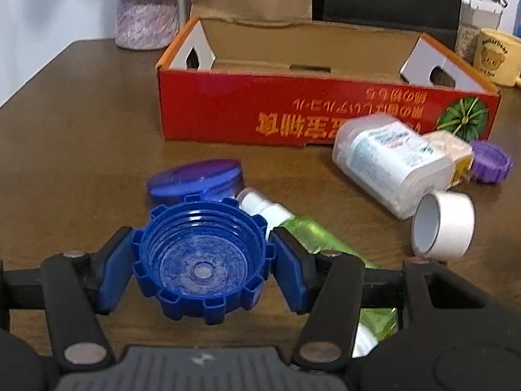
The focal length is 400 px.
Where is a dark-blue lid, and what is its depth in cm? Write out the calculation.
Location: (196, 179)
Edge pixels: (147, 188), (242, 176)
Apparent span = sqrt((242 - 147)^2 + (188 - 176)^2) = 96 px
True span ≈ 6.3 cm
Distance from the camera = focal length * true span / apparent span = 400 * 6.3 / 96 = 26.2 cm
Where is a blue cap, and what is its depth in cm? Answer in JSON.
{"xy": [201, 263], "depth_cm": 14.2}
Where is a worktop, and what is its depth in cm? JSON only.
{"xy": [35, 155], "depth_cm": 35.0}
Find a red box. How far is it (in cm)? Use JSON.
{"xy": [325, 112], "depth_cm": 33.6}
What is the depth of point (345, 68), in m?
0.539
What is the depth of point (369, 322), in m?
0.170
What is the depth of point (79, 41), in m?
0.701
